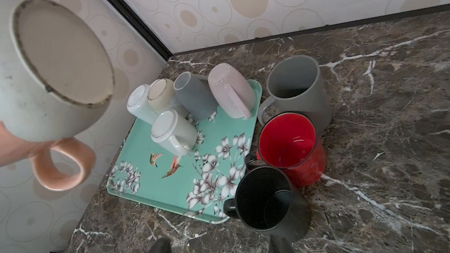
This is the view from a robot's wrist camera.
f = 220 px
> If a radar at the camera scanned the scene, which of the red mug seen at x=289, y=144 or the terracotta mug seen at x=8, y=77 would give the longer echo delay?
the red mug
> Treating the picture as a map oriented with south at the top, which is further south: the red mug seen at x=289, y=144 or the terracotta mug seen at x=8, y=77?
the terracotta mug
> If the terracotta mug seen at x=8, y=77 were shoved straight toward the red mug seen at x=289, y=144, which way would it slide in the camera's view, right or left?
right
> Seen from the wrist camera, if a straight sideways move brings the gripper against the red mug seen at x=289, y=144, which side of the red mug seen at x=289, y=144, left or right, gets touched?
left
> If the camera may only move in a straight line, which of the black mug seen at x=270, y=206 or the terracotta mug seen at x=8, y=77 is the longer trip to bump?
the black mug
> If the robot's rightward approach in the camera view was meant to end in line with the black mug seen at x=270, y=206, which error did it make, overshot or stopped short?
stopped short
